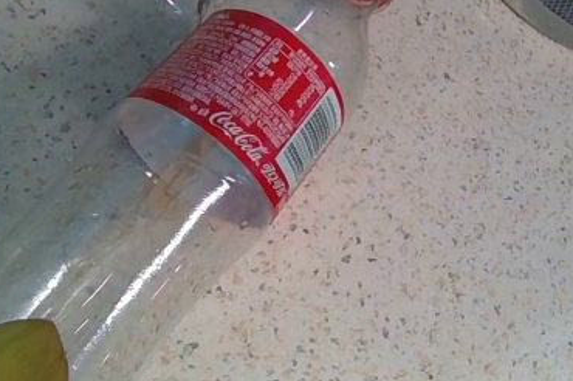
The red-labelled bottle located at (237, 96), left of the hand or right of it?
Left
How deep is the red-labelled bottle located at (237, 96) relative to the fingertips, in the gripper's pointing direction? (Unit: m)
0.097 m
